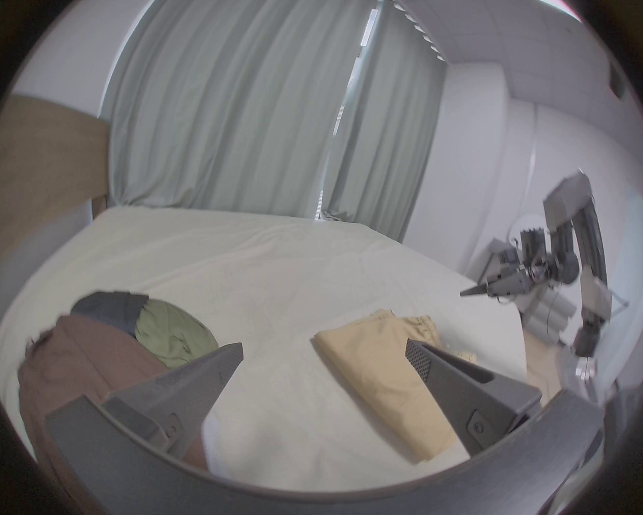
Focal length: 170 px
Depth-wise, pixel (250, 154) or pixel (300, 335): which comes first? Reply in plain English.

Of pixel (250, 154) and pixel (300, 335), nearest the camera position is pixel (300, 335).

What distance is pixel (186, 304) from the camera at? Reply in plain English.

The camera's distance to pixel (186, 304) comes out to 27.9 cm.

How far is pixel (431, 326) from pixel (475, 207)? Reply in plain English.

The real-world distance between pixel (431, 326) and pixel (475, 207) is approximately 205.9 cm.

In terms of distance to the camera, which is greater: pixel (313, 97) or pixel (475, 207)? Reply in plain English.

Comparing how far pixel (313, 97) and pixel (475, 207) are from the camera, the farther is pixel (475, 207).

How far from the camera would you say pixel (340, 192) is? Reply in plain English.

The distance between the lens and pixel (340, 192) is 142.2 cm.

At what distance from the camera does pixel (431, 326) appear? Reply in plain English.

Pixel (431, 326) appears at a camera distance of 32.0 cm.

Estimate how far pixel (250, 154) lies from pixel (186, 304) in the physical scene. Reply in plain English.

From pixel (186, 304) to pixel (250, 154) it is 100.1 cm.

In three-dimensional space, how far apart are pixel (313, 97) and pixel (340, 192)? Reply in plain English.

Going straight from pixel (313, 97) to pixel (340, 192) covers 76.1 cm.

